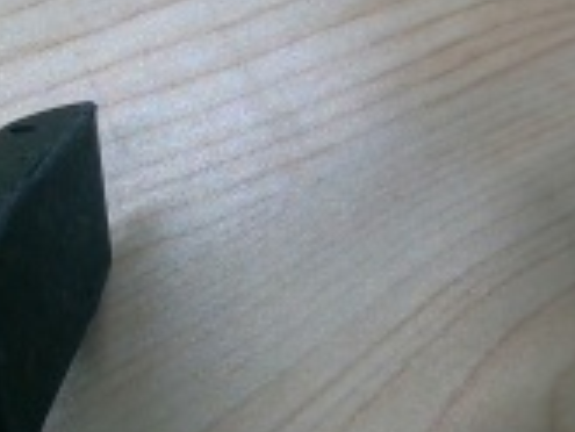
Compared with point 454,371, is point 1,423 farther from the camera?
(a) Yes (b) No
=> b
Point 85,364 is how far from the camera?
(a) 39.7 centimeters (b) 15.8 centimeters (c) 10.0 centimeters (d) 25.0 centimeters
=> c
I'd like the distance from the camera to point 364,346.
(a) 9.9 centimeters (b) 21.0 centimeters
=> a
